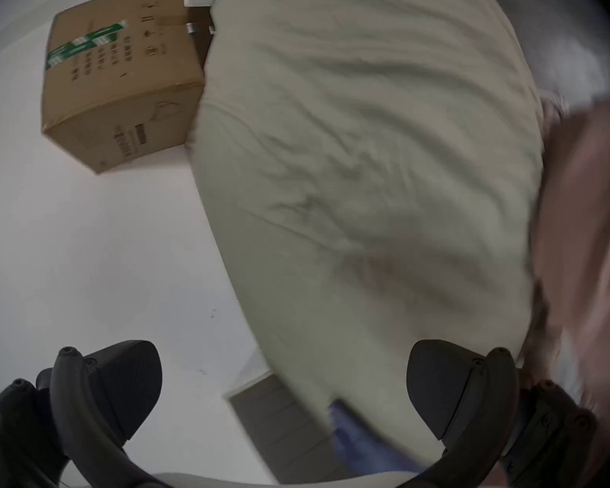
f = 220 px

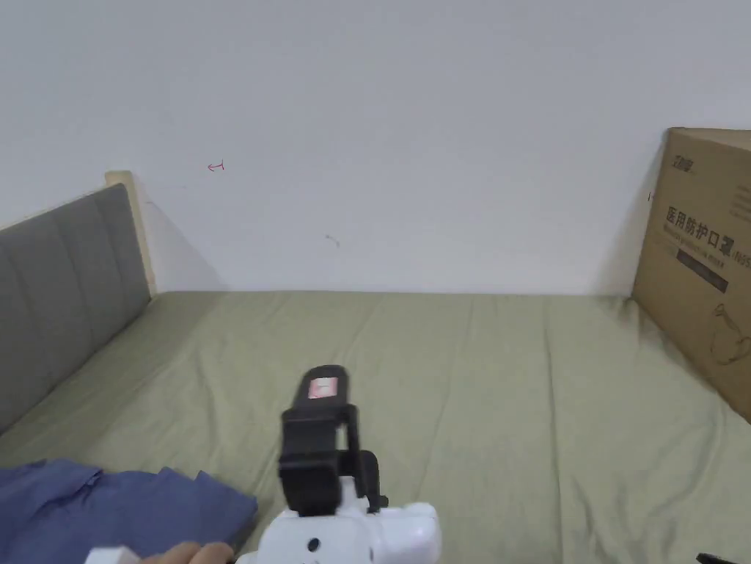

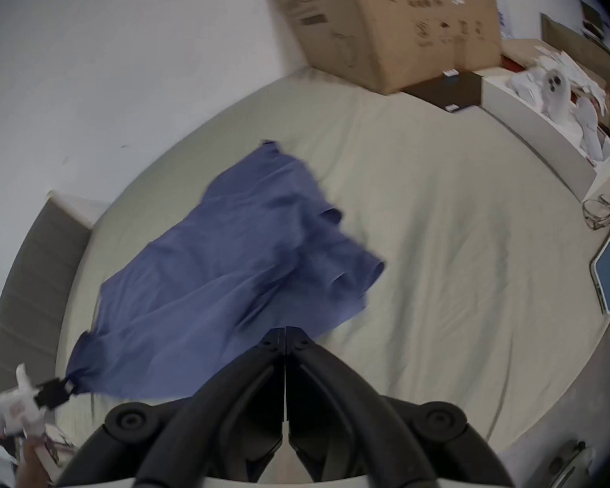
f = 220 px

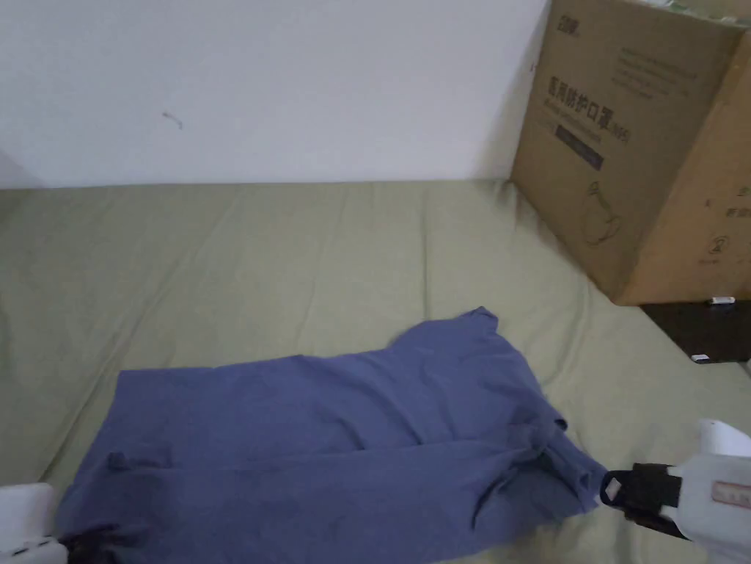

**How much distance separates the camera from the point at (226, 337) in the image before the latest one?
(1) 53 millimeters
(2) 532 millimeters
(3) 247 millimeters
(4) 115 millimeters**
3

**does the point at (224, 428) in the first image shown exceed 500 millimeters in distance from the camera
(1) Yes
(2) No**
1

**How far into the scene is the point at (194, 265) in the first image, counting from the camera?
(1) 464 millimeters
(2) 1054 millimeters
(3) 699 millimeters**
2

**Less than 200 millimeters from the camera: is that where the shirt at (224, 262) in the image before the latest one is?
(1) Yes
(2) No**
2

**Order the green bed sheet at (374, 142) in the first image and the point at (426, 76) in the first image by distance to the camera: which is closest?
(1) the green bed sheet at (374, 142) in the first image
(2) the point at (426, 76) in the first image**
2

